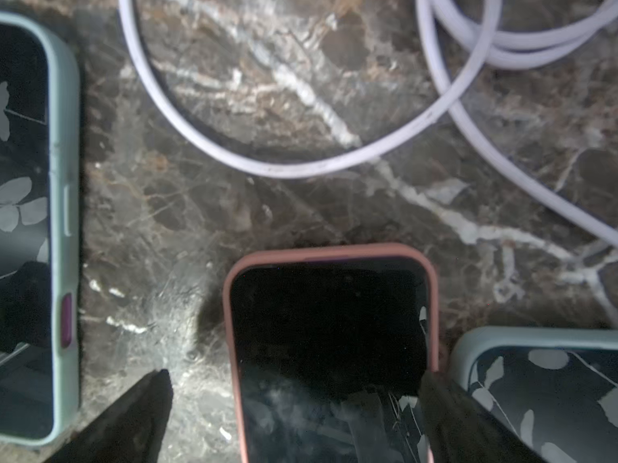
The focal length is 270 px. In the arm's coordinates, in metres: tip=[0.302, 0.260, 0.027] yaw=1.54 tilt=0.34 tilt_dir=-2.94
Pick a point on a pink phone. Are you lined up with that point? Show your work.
Pink phone: at (332, 314)
Where the gripper would land: (295, 369)
Gap right in the picture ≈ 0.013 m
Gap up in the picture ≈ 0.021 m
Picture right, in the arm's axes = (cos(yaw), sin(yaw)) = (cos(1.54), sin(1.54)) = (0.031, 1.000)
Picture up, in the arm's axes = (-sin(yaw), cos(yaw)) = (-1.000, 0.031)
Move = gap right × picture right + gap up × picture up = 0.013 × (0.031, 1.000) + 0.021 × (-1.000, 0.031) = (-0.021, 0.014) m
Target = tip + move = (0.302, 0.260) + (-0.021, 0.014) = (0.281, 0.274) m
Length of the move = √((-0.021)² + 0.014²) = 0.025 m
Lined up (within 0.02 m)? 0.025 ≥ 0.02, so no
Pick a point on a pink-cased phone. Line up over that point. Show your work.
Pink-cased phone: at (383, 250)
Where the gripper would land: (295, 369)
Gap right in the picture ≈ 0.031 m
Gap up in the picture ≈ 0.043 m
Picture right, in the arm's axes = (cos(yaw), sin(yaw)) = (cos(1.54), sin(1.54)) = (0.031, 1.000)
Picture up, in the arm's axes = (-sin(yaw), cos(yaw)) = (-1.000, 0.031)
Move = gap right × picture right + gap up × picture up = 0.031 × (0.031, 1.000) + 0.043 × (-1.000, 0.031) = (-0.042, 0.032) m
Target = tip + move = (0.302, 0.260) + (-0.042, 0.032) = (0.260, 0.292) m
Length of the move = √((-0.042)² + 0.032²) = 0.053 m
Lined up already (within 0.02 m)? 0.053 ≥ 0.02, so no
